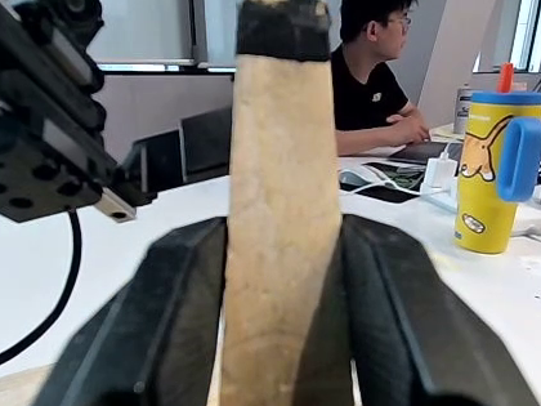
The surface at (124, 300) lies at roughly 63mm from the camera.
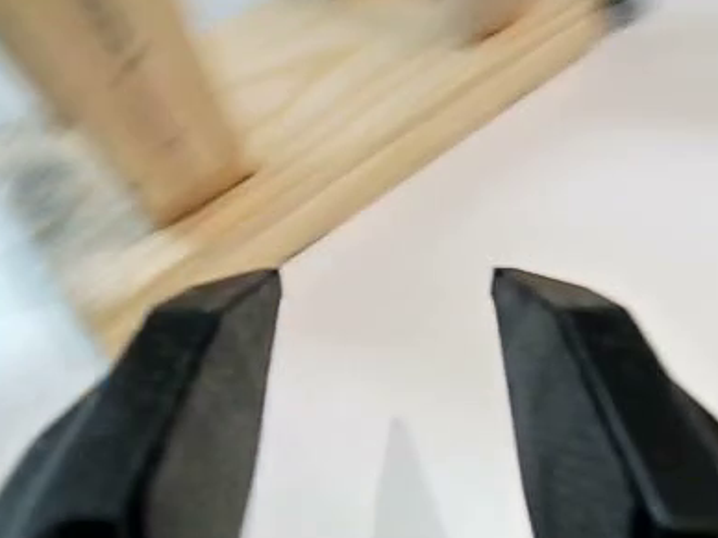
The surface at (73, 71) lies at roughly 135mm from the camera.
